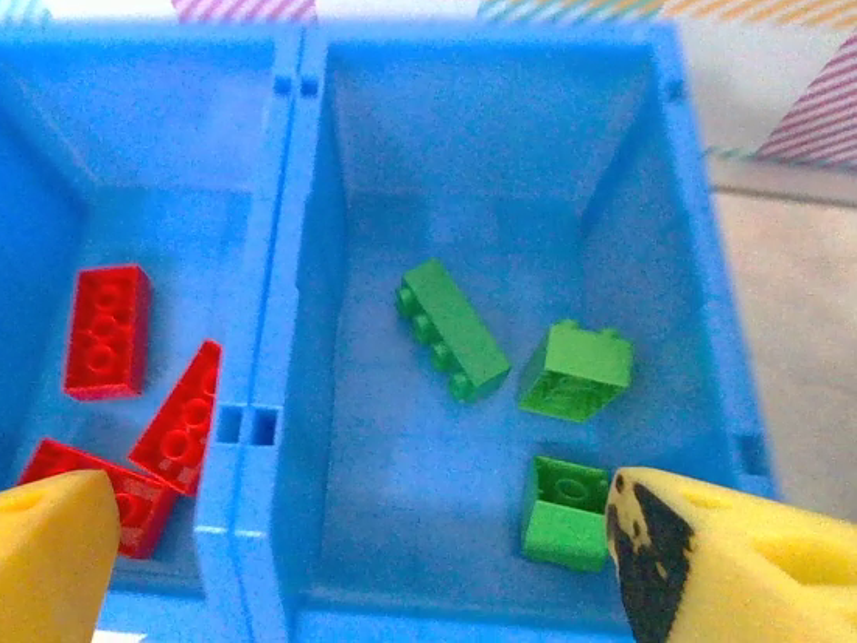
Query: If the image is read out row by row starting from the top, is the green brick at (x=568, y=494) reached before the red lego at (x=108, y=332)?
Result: no
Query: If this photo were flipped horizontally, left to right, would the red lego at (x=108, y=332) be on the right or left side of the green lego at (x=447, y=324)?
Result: right
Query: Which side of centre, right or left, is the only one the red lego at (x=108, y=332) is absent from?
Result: right
